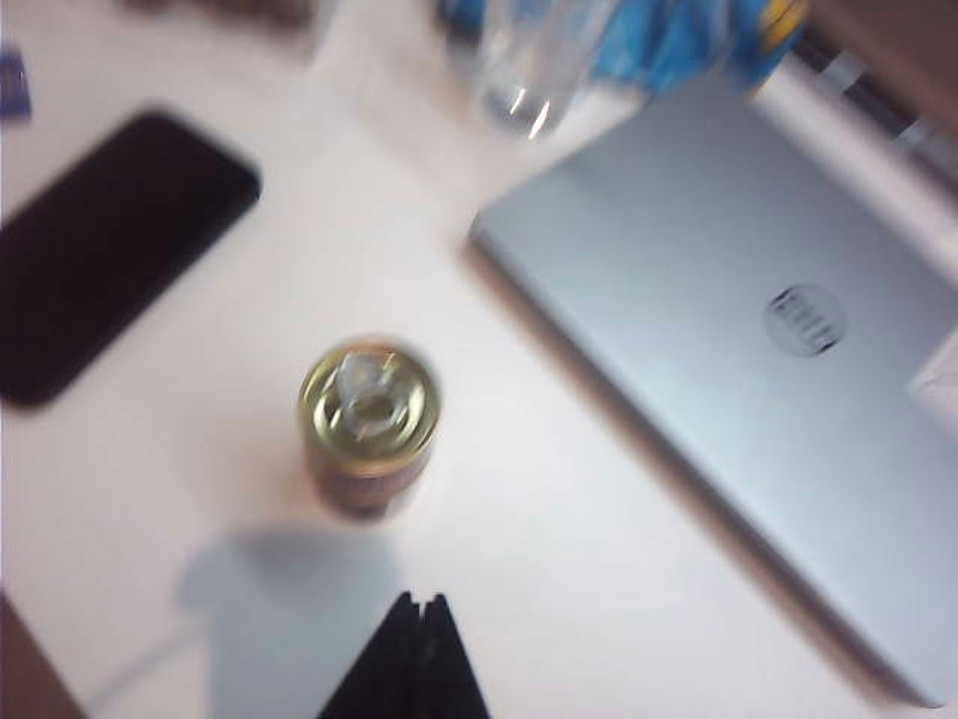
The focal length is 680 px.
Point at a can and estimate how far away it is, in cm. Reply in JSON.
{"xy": [370, 393], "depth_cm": 26.1}
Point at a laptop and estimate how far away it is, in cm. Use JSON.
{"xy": [753, 313], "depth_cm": 37.3}
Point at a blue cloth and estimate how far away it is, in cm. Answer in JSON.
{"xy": [660, 41], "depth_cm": 46.0}
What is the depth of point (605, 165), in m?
0.401
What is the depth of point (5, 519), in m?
0.283
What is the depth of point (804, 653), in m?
0.318
